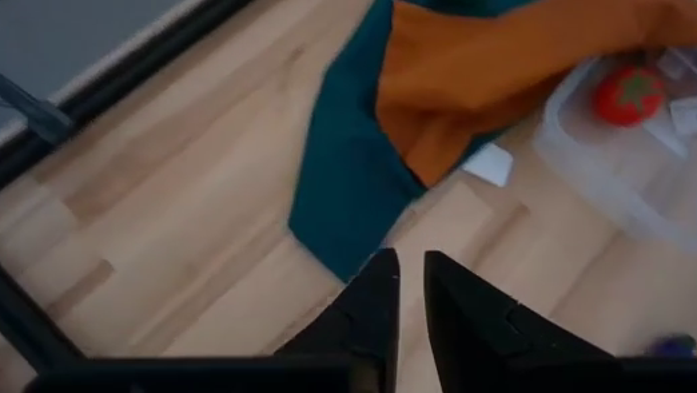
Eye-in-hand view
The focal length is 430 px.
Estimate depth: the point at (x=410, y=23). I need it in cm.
39.6 cm.
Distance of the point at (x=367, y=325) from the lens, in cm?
6.7 cm.
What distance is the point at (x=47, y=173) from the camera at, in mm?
357 mm.
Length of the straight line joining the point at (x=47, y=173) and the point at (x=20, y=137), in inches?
1.3 in.
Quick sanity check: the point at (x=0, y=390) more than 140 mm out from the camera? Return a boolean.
True
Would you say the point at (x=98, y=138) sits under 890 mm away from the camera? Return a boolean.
True
